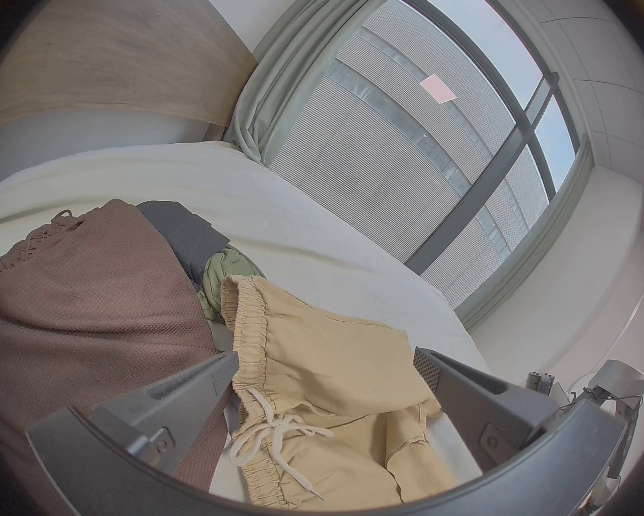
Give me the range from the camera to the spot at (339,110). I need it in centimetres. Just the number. 93
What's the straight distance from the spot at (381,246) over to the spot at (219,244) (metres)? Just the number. 1.30
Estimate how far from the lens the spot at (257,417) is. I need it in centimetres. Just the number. 12
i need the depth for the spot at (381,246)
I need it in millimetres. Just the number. 1403
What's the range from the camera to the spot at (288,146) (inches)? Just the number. 40
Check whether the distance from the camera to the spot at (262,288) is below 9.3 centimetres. no
